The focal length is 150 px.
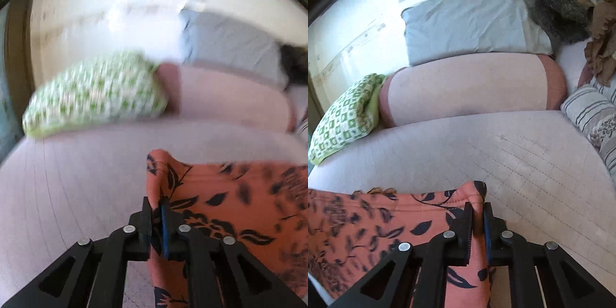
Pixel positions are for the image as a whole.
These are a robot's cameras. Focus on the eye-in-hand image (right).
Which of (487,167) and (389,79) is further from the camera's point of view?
(389,79)

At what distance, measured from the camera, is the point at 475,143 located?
0.403 m

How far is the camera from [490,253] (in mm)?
61

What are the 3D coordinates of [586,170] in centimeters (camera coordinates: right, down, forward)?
(30.3, 3.3, 25.8)

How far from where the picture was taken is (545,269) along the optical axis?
4.4 cm

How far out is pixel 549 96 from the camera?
484 mm

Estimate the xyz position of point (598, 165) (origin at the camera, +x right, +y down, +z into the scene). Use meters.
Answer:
(0.358, 0.020, 0.257)

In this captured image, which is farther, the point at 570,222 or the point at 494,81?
the point at 494,81

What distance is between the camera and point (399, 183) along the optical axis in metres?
0.335

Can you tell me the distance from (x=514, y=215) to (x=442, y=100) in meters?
0.485

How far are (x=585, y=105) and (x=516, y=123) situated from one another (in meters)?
0.258

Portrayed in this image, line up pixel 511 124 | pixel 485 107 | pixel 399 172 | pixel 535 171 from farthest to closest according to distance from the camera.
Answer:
pixel 485 107 → pixel 511 124 → pixel 399 172 → pixel 535 171

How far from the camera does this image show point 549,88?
18.66 inches

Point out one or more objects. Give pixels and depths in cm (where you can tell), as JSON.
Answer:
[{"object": "pale blue pillow", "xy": [469, 26]}, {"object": "cloth", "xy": [379, 225]}, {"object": "long pink bolster", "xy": [469, 85], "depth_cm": 51.6}, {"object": "green-and-white checked pillow", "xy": [346, 118]}]

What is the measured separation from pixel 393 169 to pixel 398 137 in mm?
176

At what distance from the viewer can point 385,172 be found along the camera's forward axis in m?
0.375

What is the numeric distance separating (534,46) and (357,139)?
935 millimetres

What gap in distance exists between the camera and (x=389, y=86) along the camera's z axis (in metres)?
0.573
